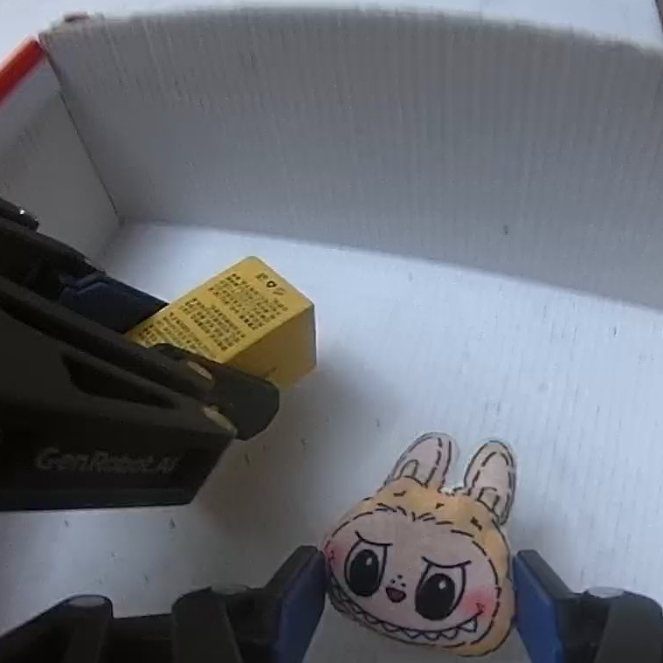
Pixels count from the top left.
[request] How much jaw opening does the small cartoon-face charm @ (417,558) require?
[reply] 4.0 cm.
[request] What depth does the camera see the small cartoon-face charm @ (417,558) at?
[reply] 13.4 cm.
